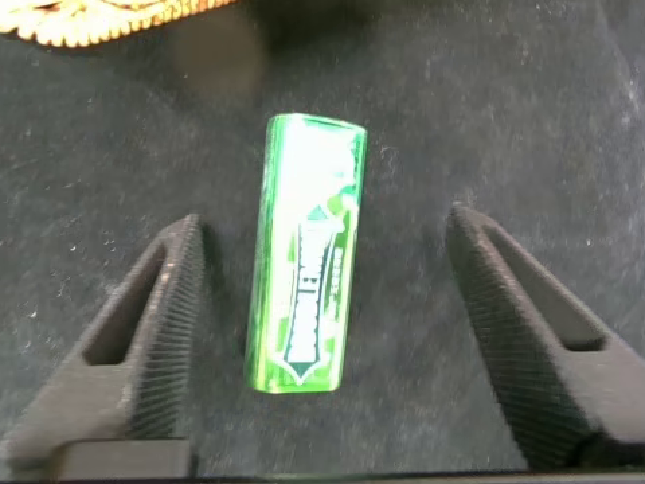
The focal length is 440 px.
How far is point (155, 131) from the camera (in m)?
0.126
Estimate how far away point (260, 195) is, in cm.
13.7
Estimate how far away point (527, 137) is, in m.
0.174
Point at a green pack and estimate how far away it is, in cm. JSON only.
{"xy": [316, 145], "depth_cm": 11.9}
